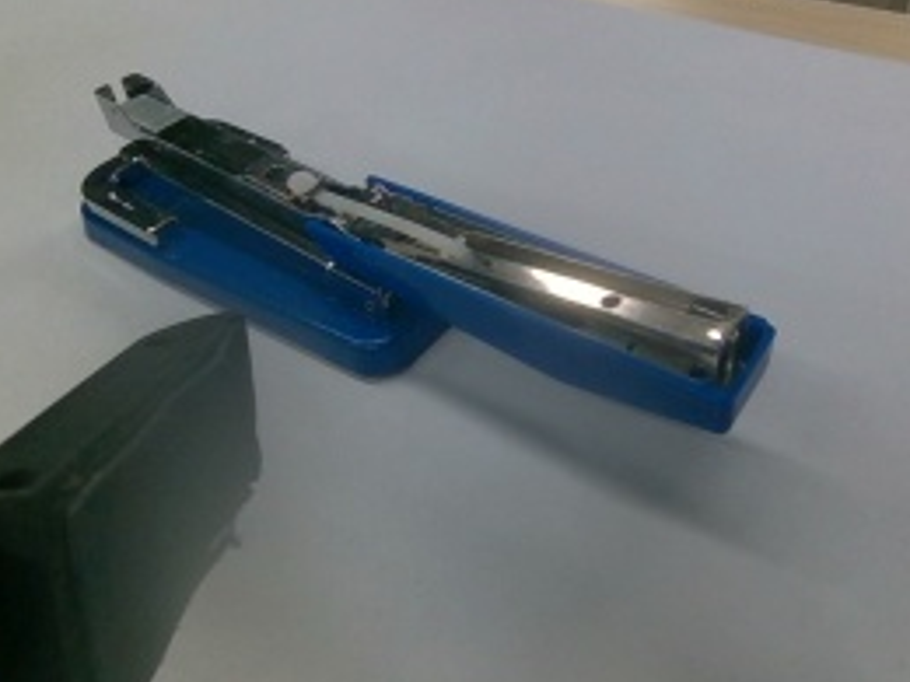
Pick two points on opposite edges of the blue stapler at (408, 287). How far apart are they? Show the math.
Real size ≈ 4.7 cm
Edges: (374, 377), (442, 200)
Size in the image = sqrt((442 - 374)^2 + (377 - 200)^2) = 190 px
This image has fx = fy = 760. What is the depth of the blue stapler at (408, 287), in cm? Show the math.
Distance from the camera = focal length * real size / size in the image = 760 * 4.7 / 190 = 18.8 cm
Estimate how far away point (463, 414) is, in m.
0.183
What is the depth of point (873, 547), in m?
0.154
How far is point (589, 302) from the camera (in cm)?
15.8
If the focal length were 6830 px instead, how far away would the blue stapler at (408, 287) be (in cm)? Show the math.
Distance from the camera = focal length * real size / size in the image = 6830 * 4.7 / 190 = 169.0 cm
